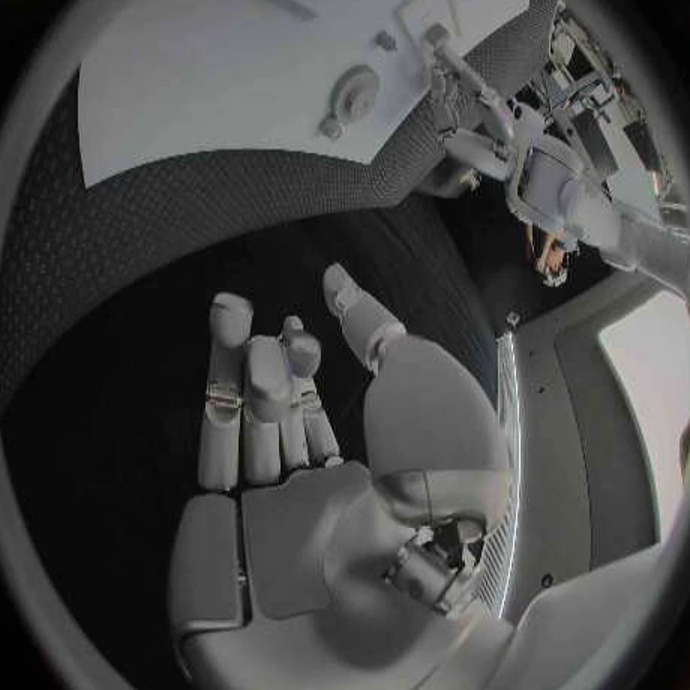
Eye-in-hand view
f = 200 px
**Report the depth value at point [237, 206]. Answer in inches. No need to be exact.**
8

**How far would I have to move to get from point [285, 155] to point [494, 279] in a straight line? Answer in inches. No need to be exact.**
148

**For the log: distance between point [272, 201] and point [234, 182]? Answer in inches. No need to be exact.**
3

